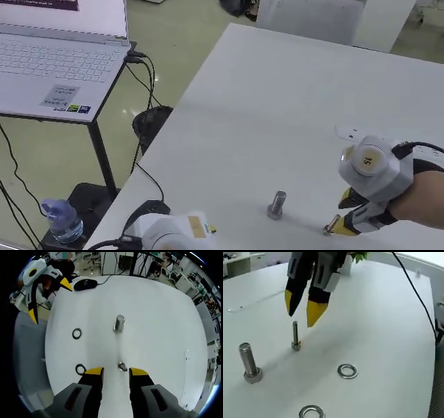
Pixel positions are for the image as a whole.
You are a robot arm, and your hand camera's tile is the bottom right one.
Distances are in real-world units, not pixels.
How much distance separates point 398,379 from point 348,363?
0.331ft

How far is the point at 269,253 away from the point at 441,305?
362.2 cm

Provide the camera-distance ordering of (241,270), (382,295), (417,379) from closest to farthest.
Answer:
1. (417,379)
2. (382,295)
3. (241,270)

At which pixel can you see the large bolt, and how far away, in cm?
(249, 363), 23.6 cm

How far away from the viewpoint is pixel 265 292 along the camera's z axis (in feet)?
2.128

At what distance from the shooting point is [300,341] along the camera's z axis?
0.362m

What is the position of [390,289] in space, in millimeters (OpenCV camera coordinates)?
(305, -248, 847)

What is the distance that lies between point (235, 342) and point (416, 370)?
0.402 m

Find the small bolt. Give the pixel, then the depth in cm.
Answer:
(297, 334), 32.2 cm

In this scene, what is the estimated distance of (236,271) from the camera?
243.5 cm

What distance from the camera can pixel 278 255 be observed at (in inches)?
136.88

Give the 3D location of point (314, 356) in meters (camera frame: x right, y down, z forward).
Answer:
(-0.036, 0.042, 0.323)

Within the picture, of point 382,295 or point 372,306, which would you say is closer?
point 372,306

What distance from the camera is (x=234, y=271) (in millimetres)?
2412

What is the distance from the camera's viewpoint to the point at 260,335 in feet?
1.230

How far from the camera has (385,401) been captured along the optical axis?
24.6cm

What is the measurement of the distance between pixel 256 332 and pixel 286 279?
545 millimetres

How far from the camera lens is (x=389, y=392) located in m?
0.263

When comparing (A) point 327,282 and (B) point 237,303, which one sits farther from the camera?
(B) point 237,303
